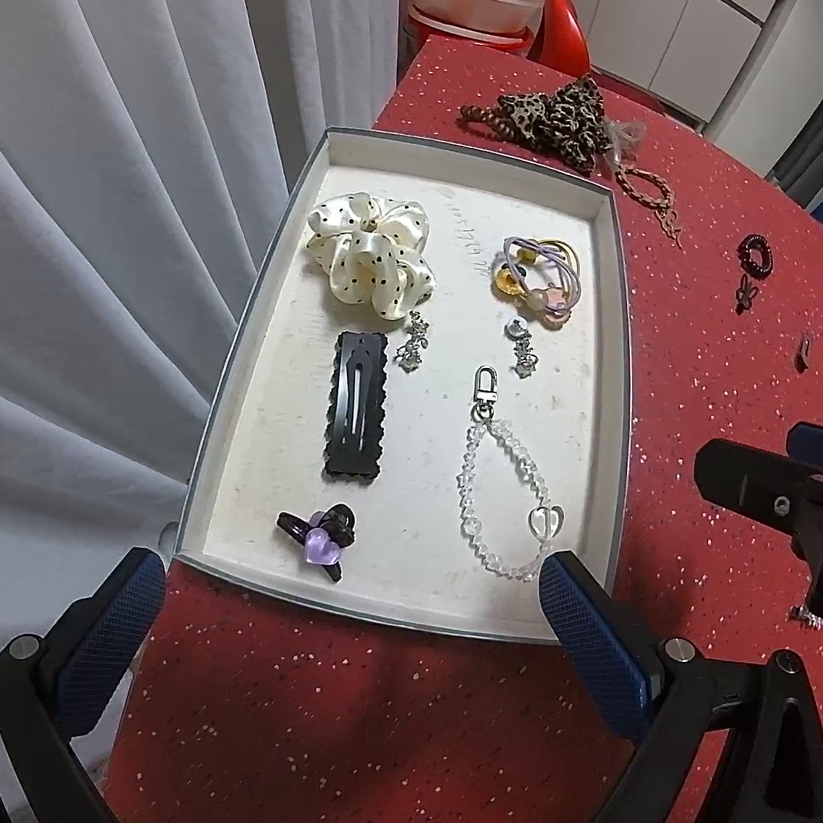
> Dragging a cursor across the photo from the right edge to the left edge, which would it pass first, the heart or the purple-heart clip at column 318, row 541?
the heart
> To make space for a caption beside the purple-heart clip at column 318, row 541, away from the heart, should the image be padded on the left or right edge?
left
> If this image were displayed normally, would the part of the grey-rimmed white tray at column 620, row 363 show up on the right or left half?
right
